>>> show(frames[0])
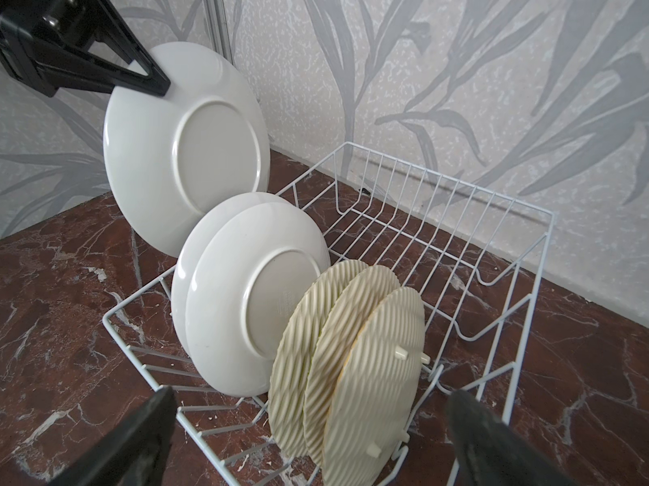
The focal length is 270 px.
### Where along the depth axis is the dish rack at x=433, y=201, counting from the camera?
56.5 cm

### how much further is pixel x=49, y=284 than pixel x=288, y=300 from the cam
12.5 cm

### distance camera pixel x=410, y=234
52.4 cm

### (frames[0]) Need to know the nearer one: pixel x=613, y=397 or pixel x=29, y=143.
pixel x=613, y=397

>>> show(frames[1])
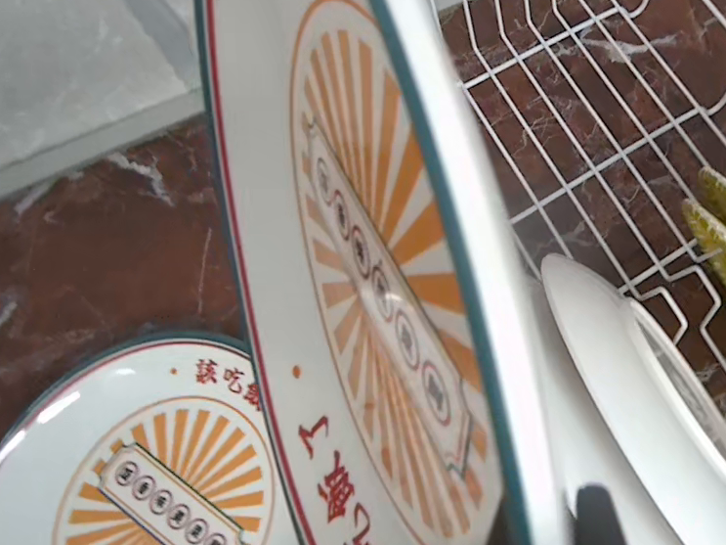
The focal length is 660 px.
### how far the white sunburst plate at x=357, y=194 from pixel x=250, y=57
5.4 cm

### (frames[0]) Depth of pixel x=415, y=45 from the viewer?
45.3 cm

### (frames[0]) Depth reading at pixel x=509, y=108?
42.4 cm

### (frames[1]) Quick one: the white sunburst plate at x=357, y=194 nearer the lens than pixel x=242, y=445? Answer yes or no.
yes

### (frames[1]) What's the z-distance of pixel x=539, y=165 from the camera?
49.4 cm

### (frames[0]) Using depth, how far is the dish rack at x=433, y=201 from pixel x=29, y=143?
80.4 cm

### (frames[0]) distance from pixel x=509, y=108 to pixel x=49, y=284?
75.6 cm

